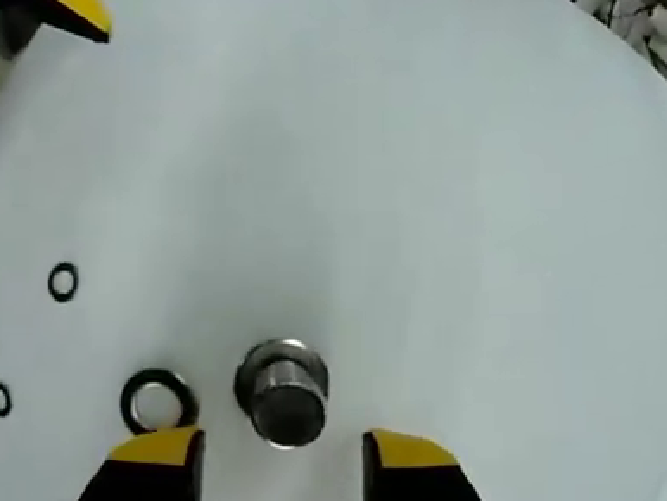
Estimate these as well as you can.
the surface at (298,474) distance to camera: 13.6 centimetres.
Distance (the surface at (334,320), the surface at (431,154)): 9.6 centimetres.
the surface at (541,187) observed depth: 18.8 centimetres.
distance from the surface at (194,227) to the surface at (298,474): 11.8 centimetres.
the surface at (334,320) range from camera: 15.3 centimetres.
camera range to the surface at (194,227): 15.2 centimetres.
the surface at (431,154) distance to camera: 17.8 centimetres.
